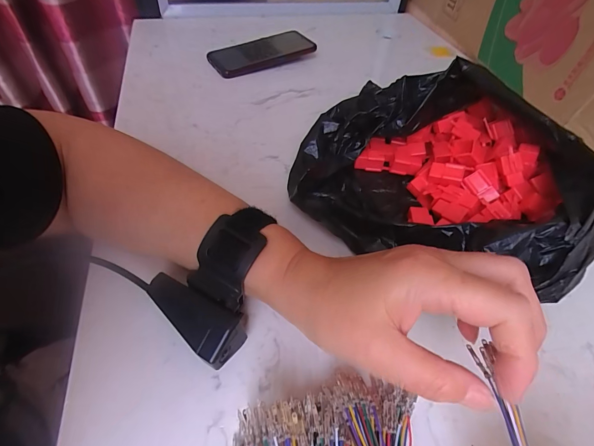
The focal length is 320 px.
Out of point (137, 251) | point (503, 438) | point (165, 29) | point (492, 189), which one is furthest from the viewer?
point (165, 29)

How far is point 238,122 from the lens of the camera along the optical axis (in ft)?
1.276

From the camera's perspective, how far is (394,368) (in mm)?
155

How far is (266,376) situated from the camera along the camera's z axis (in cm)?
21.2

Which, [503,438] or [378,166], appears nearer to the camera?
[503,438]

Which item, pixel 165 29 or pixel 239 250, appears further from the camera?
pixel 165 29

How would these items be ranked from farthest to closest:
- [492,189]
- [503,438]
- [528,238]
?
[492,189], [528,238], [503,438]

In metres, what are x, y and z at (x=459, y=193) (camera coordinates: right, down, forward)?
(0.151, -0.027, 0.297)

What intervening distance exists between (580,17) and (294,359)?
511mm

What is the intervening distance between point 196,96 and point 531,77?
18.53 inches

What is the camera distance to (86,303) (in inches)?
9.03

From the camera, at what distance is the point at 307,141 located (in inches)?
13.60

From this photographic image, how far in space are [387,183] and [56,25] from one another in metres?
0.743

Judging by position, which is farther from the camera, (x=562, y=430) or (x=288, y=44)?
(x=288, y=44)

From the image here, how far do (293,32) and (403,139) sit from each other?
300 millimetres

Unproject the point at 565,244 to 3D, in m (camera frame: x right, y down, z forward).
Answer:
(0.186, 0.015, 0.221)

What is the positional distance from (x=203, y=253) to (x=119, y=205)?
0.256 ft

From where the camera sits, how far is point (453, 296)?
14.5cm

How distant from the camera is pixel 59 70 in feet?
2.340

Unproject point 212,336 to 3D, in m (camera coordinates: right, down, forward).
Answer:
(-0.051, 0.068, 0.195)

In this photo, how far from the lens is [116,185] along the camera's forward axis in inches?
8.73

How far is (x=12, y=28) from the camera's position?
644 millimetres

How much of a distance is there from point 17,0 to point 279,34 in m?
0.518
